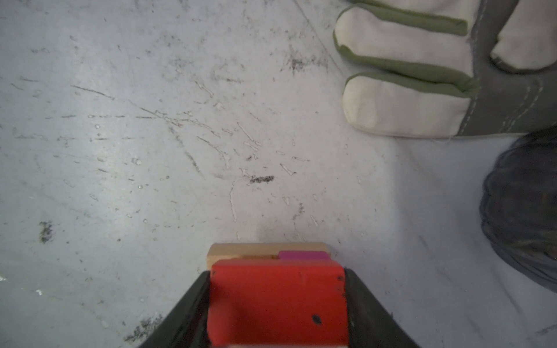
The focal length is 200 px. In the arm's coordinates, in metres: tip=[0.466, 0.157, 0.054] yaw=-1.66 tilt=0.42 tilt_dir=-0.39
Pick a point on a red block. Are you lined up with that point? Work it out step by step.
Red block: pixel (277, 301)
Where the gripper would land: (272, 280)
Offset right in the picture ≈ 0.001 m
Offset up in the picture ≈ -0.003 m
Picture right, in the arm's axes = (cos(yaw), sin(yaw)) = (cos(-1.66), sin(-1.66)) = (-0.089, -0.996)
Picture up, in the arm's axes = (-sin(yaw), cos(yaw)) = (0.996, -0.089)
Move = offset right · picture right + offset up · picture up = 0.001 · (-0.089, -0.996) + (-0.003) · (0.996, -0.089) = (-0.003, -0.001) m
New position = tip + move = (0.466, 0.157) + (-0.003, -0.001) = (0.463, 0.156) m
Distance to move = √((-0.003)² + (-0.001)²) = 0.003 m
Lined up (within 0.02 m)? 0.003 < 0.02, so yes
